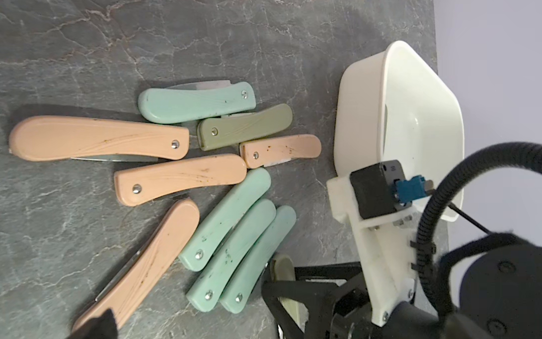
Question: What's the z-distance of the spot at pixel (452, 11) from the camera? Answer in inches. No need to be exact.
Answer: Estimated at 25 in.

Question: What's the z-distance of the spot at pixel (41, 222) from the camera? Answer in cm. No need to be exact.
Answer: Somewhere near 18 cm.

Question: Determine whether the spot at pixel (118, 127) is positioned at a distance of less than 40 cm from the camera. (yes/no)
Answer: yes

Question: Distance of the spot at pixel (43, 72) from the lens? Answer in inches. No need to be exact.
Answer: The camera is 7 in from the spot at pixel (43, 72).

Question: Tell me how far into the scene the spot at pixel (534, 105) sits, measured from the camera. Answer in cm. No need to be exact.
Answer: Approximately 57 cm.

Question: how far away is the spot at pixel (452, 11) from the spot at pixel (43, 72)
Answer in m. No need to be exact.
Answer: About 0.70 m, straight-line.

